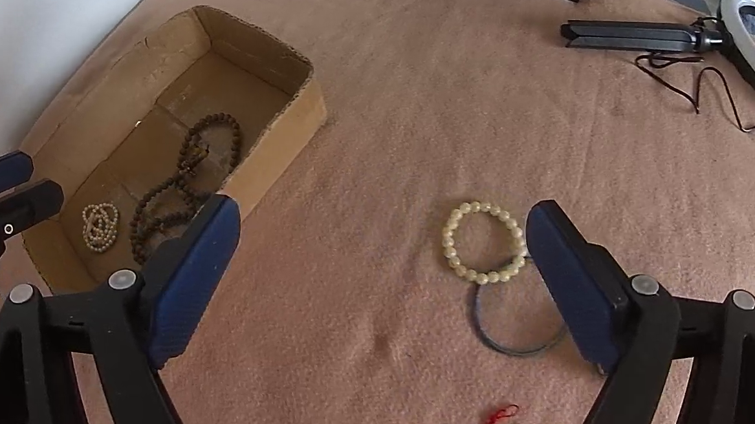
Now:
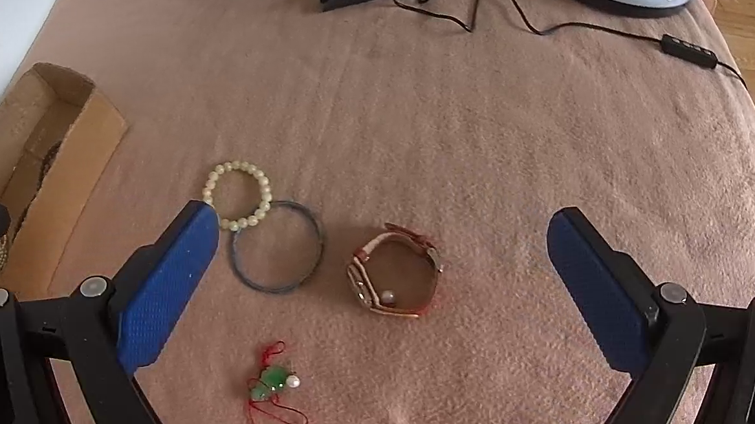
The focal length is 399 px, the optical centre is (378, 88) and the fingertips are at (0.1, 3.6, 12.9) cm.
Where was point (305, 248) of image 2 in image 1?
[553, 312]
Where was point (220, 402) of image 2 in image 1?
out of view
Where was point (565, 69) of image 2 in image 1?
out of view
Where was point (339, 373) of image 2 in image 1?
out of view
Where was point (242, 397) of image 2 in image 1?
out of view
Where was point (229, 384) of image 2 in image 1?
out of view
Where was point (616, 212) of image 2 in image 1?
out of view
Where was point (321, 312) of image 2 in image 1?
[559, 378]
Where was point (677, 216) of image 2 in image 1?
out of view
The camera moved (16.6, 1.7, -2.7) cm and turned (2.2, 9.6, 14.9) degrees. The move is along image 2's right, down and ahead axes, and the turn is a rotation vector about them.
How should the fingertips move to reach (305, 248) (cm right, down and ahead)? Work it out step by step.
Same point in image 1: (553, 312)
Lens distortion: too large to triangulate
Depth ≈ 25.8 cm
Right of the camera ≈ -5.1 cm
Down from the camera ≈ 11.1 cm
From the fingertips = (right, down, depth) − fingertips = (-5.1, 11.1, 25.8) − (0.1, 3.6, 12.9) = (-5.2, 7.5, 12.9) cm
Would closing now pinch that exact spot? no
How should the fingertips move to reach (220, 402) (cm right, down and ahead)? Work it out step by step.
Same point in image 1: out of view, so can't triangulate
Depth ≈ 18.6 cm
Right of the camera ≈ -10.4 cm
Down from the camera ≈ 20.8 cm
From the fingertips = (right, down, depth) − fingertips = (-10.4, 20.8, 18.6) − (0.1, 3.6, 12.9) = (-10.5, 17.2, 5.7) cm
Would closing now pinch that exact spot? no
